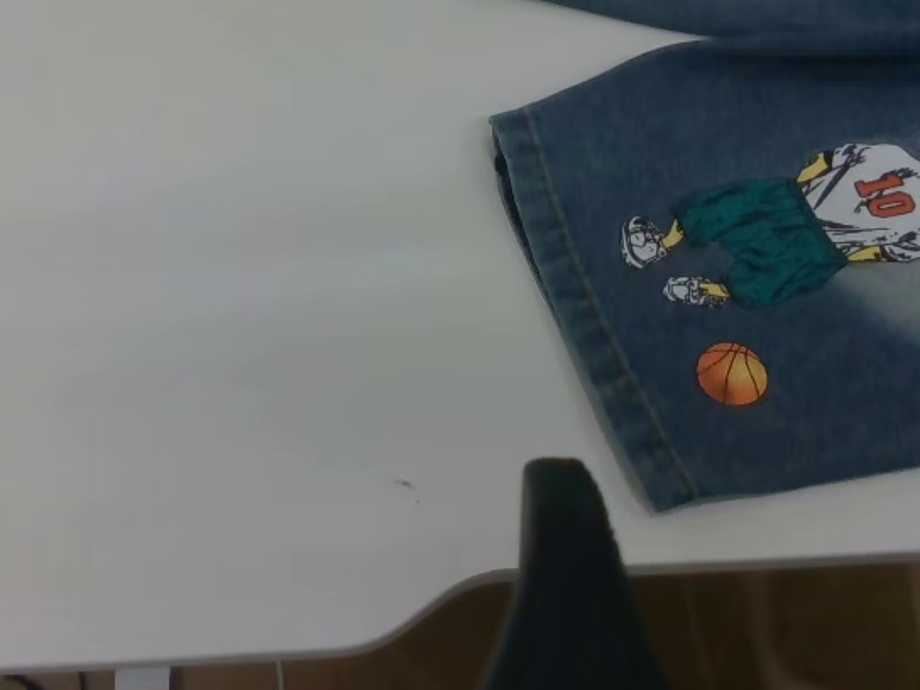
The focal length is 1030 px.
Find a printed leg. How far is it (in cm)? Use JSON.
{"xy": [692, 291], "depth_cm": 41.8}
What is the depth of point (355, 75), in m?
0.49
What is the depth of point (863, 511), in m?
0.39
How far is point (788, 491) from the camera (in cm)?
38.7
